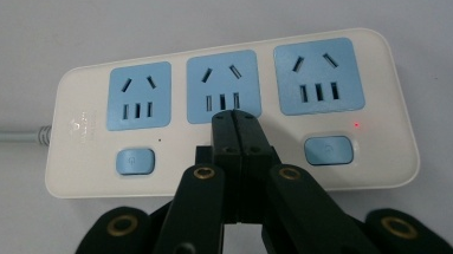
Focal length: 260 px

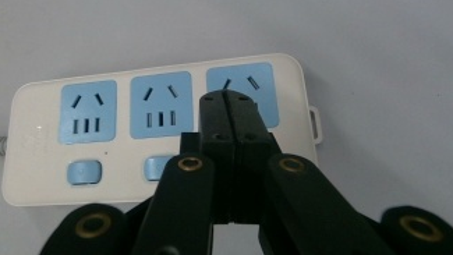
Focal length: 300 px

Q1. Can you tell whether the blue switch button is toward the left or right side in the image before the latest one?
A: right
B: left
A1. A: right

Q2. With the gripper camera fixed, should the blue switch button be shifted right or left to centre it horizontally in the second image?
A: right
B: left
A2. A: right

